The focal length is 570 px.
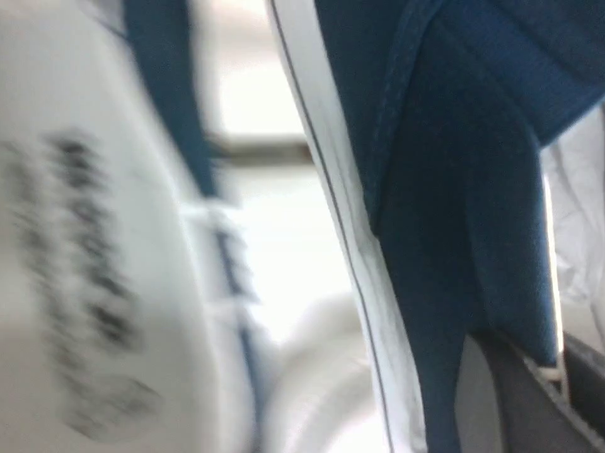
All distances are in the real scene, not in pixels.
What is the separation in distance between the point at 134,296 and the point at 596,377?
9.1 cm

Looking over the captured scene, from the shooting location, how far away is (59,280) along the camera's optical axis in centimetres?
11.9

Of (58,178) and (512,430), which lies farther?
(58,178)

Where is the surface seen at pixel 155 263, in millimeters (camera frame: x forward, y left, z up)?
(125, 32, -8)

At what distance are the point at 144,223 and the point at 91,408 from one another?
4.1 centimetres

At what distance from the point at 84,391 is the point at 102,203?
0.04 metres

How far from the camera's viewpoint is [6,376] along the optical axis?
0.380 feet

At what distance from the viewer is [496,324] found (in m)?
0.12

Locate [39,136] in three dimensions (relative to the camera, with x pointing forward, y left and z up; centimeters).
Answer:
(11.8, 5.5, 1.9)

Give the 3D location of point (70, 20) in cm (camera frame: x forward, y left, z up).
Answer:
(11.9, 4.8, 4.3)

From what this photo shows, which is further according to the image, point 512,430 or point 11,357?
point 11,357

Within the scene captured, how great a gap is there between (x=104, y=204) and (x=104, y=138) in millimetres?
14

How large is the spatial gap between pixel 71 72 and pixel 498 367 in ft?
0.33

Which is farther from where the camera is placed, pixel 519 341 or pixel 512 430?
pixel 519 341

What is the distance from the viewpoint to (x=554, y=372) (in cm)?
10.1

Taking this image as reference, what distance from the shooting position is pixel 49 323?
0.12m

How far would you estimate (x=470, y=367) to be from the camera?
110 millimetres

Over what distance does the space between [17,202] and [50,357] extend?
0.03 m

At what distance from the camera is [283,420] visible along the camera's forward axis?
8.46 inches

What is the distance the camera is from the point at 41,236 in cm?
11.8

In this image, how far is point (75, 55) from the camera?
0.12 metres
